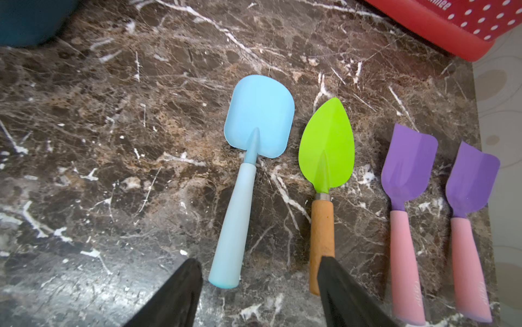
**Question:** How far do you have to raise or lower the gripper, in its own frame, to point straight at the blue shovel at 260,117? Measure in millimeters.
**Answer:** Up 39 mm.

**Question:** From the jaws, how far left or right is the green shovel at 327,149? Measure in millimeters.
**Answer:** Right 79 mm.

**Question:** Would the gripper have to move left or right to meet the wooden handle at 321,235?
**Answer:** Right.

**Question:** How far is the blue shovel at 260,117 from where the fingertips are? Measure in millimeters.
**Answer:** 145 mm.

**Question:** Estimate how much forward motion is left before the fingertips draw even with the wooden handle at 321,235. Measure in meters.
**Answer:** 0.067 m.

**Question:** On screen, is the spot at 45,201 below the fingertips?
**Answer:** No.

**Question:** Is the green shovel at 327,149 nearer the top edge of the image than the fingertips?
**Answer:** Yes.

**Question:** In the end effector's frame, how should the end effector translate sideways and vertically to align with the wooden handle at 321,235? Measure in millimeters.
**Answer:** Right 58 mm and down 50 mm.

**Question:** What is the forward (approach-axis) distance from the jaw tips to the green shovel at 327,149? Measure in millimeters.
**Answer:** 143 mm.

